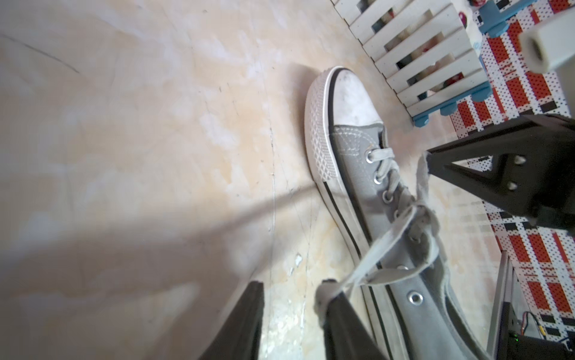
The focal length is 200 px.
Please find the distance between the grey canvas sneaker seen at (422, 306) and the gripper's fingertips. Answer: 0.101 metres.
